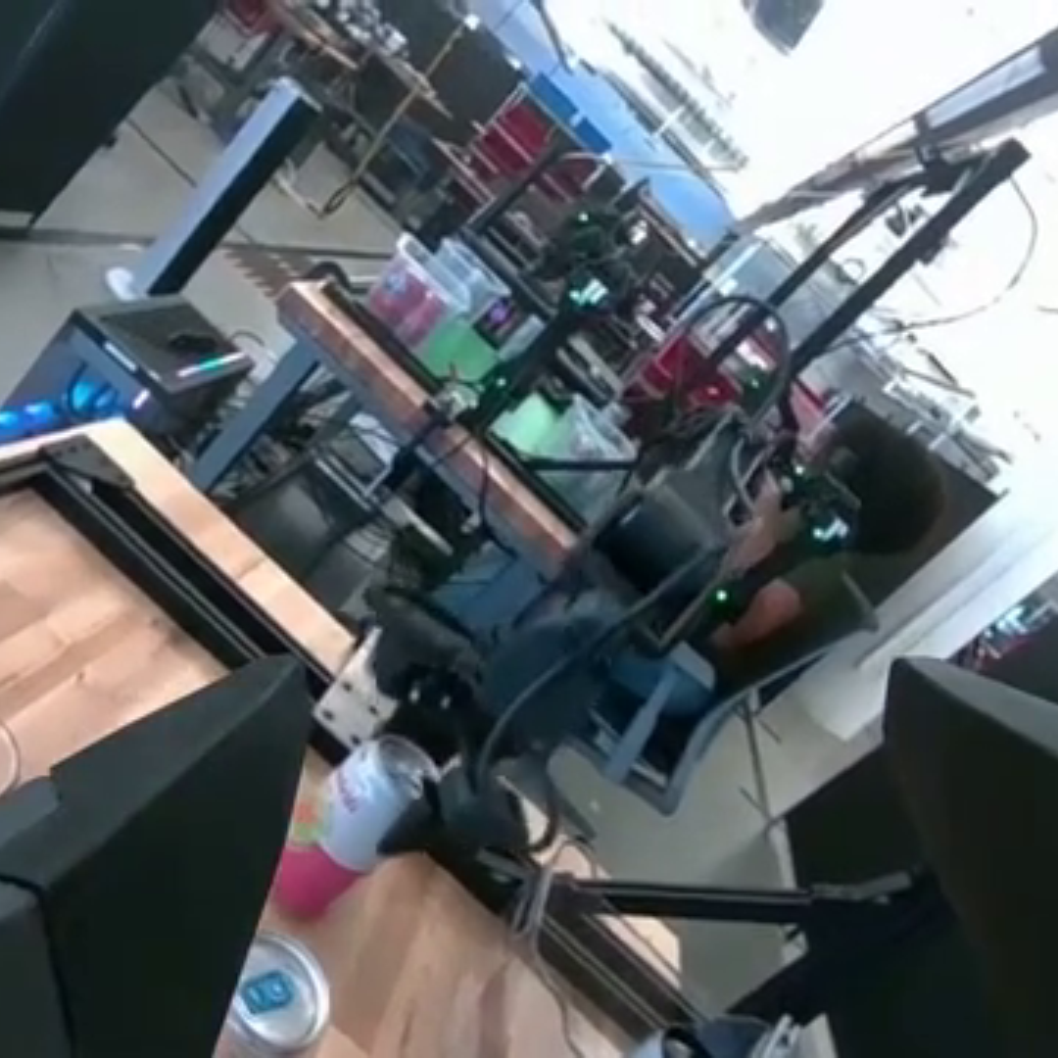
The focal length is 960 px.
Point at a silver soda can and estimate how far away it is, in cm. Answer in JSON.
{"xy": [362, 797], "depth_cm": 59.0}
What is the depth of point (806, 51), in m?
4.491
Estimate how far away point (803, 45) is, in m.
4.492
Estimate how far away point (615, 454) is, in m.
2.046
